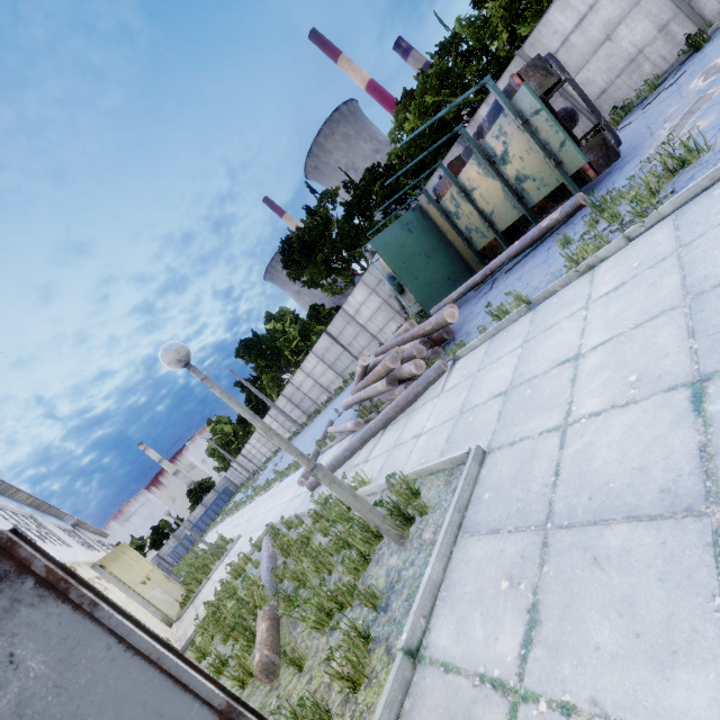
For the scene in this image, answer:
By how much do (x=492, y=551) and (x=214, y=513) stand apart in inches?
2468

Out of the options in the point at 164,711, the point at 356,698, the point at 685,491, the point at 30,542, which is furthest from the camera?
the point at 356,698

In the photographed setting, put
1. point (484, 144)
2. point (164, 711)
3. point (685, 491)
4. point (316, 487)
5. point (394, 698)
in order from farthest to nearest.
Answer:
point (316, 487) → point (484, 144) → point (394, 698) → point (685, 491) → point (164, 711)

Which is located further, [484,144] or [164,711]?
[484,144]

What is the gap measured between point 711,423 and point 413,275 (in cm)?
1091

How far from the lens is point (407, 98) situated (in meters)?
15.2

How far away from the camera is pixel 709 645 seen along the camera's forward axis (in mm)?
1494

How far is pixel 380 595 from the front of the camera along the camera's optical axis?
145 inches

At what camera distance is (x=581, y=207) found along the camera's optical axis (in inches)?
286

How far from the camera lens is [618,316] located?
372 cm

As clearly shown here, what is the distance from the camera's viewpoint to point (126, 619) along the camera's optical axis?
852mm

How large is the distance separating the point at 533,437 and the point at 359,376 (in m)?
8.47

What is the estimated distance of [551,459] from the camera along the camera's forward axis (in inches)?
120

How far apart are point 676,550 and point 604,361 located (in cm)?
195

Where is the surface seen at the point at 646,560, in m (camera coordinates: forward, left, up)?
(1.91, -1.52, -1.07)

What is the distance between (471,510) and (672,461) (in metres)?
1.75

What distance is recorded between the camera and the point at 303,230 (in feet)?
86.7

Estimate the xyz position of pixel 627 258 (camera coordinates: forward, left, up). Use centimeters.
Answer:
(444, -329, 125)

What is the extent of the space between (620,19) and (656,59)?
4.82 feet

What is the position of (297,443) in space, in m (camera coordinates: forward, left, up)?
(27.34, 4.74, -6.37)

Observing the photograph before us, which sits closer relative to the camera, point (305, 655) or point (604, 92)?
point (305, 655)

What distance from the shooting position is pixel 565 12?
10.2 meters

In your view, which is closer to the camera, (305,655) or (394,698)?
(394,698)
